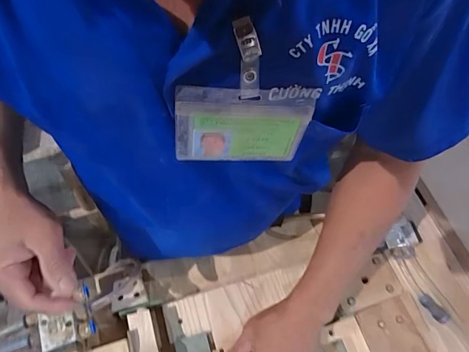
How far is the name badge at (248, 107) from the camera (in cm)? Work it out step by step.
Opposite edges: (175, 88), (321, 89)
True size ~ 10.6 cm
Apparent size = sqrt((321 - 175)**2 + (89 - 88)**2) = 146 px
Focal length ~ 370 px
Distance from the camera = focal length * true size / apparent size = 370 * 10.6 / 146 = 26.9 cm
